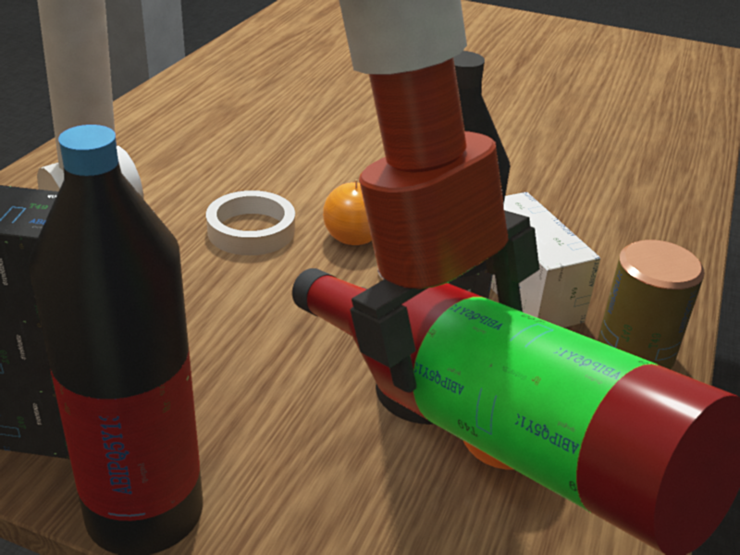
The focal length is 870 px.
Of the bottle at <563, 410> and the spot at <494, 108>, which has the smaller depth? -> The bottle at <563, 410> sits closer.
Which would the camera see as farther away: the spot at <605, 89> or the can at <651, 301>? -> The spot at <605, 89> is deeper.
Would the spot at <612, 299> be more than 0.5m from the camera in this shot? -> yes
